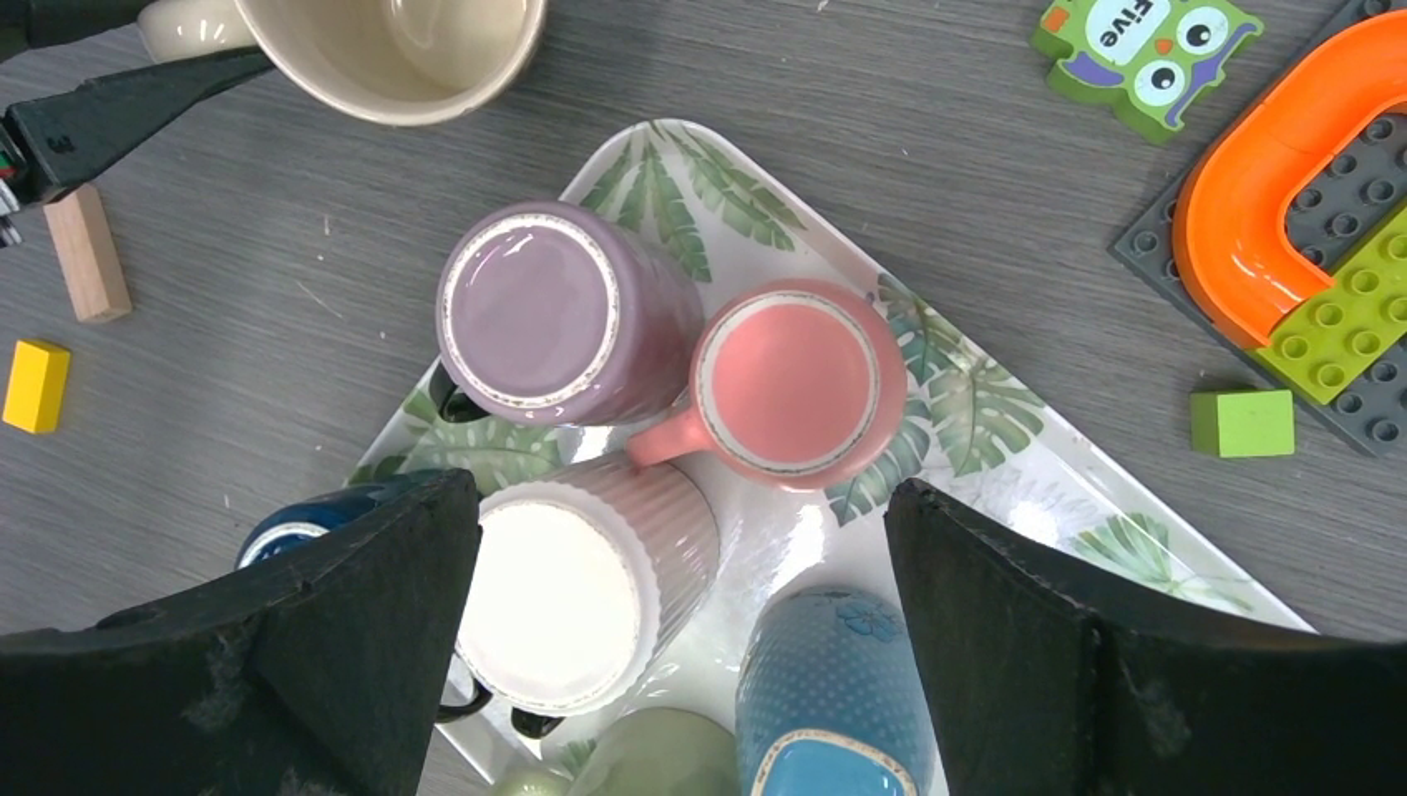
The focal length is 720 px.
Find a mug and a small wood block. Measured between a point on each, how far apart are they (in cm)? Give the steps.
Mug: pixel (798, 377), depth: about 21.9 cm
Small wood block: pixel (95, 256), depth: about 39.6 cm
Gap across the image: about 37.4 cm
Depth gap = 39.6 - 21.9 = 17.7 cm
Distance = sqrt(gap across the image^2 + depth gap^2) = sqrt(37.4^2 + 17.7^2) = 41.4 cm
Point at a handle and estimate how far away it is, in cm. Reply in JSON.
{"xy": [676, 438], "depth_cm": 24.7}
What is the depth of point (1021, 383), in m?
0.288
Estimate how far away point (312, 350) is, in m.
0.383
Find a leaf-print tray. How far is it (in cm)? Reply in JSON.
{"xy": [666, 181], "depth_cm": 33.3}
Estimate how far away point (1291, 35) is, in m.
0.279
